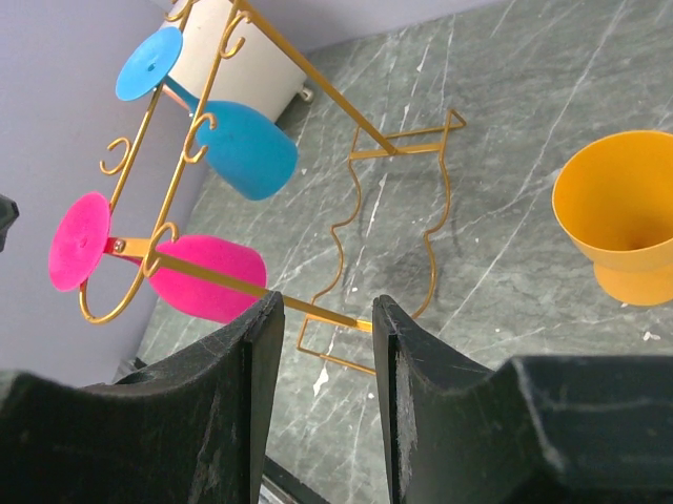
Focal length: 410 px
Input: For point (134,232) and point (307,328), whose distance to the camera is larger?
Output: Point (134,232)
Input: Estimate depth: point (414,259).
Output: About 526 mm
Input: Camera distance of point (158,134)?
Output: About 880 mm
